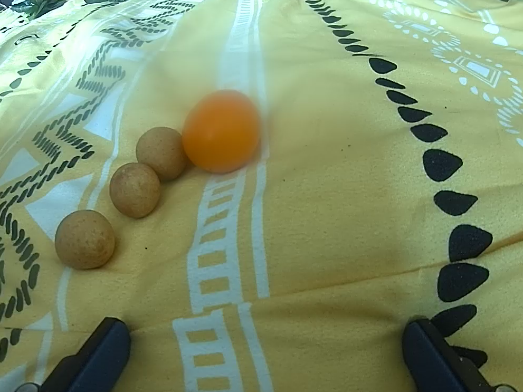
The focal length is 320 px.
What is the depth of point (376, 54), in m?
0.187
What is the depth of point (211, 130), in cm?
12.4
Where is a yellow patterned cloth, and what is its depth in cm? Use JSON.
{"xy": [371, 217], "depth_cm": 10.3}
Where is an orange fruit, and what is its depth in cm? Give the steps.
Location: (221, 131)
Endpoints: (181, 131), (262, 131)
Span in the image = 262 − 181 = 81 px
Physical span ≈ 3.4 cm
Distance from the camera = focal length × physical span / span in the image = 320 × 3.4 / 81 = 13.4 cm
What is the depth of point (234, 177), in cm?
12.8
